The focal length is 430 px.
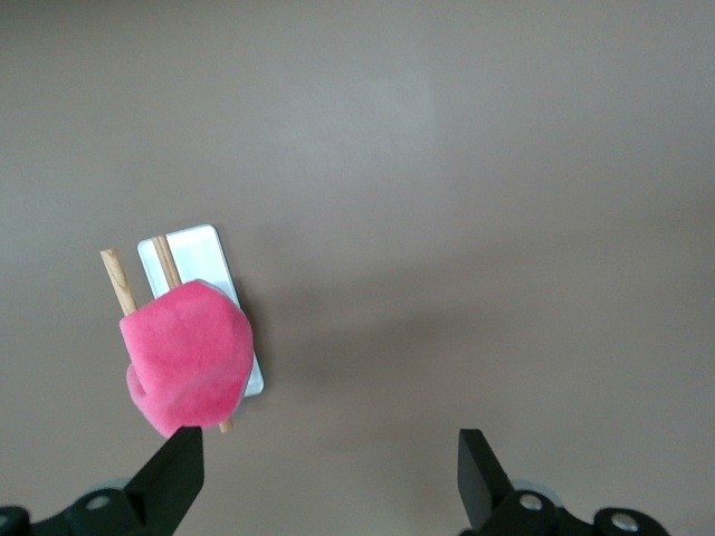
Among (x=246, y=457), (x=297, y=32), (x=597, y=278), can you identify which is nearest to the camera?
(x=297, y=32)

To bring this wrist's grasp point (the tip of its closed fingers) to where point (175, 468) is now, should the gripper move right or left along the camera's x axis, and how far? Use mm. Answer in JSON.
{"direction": "left", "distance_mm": 45}

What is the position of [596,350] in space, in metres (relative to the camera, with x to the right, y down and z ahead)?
(0.317, 0.104, 0.581)

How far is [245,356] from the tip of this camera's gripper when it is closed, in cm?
37.2

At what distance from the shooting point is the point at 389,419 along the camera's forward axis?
0.61 m

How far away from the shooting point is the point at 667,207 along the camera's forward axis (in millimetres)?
541

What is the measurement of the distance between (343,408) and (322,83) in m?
0.43

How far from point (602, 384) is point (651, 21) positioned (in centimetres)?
45.5

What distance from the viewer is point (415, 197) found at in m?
0.54

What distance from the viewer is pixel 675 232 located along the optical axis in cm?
54.7

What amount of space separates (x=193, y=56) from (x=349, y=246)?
294 millimetres

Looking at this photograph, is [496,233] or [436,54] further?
[496,233]

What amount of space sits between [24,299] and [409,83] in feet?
1.90

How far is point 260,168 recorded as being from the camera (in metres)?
0.54

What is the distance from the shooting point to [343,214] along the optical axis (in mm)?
550

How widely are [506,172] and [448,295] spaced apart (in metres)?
0.17

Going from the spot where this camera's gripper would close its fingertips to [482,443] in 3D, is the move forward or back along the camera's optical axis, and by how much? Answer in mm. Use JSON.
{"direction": "back", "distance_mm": 28}

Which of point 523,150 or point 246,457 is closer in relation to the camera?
point 523,150

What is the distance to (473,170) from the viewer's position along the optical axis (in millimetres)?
536

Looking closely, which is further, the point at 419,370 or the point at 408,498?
the point at 408,498

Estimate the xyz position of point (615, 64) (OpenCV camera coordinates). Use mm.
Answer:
(301, -248, 509)

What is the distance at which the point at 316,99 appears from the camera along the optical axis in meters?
0.52

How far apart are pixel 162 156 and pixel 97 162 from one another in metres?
0.08

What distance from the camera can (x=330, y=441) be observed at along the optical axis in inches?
24.20

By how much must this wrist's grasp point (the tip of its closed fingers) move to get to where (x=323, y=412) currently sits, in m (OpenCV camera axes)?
(-0.042, 0.134, 0.441)

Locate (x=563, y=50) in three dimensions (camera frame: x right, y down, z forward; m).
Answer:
(0.239, -0.262, 0.507)

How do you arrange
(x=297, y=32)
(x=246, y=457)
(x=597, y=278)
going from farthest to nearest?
1. (x=246, y=457)
2. (x=597, y=278)
3. (x=297, y=32)
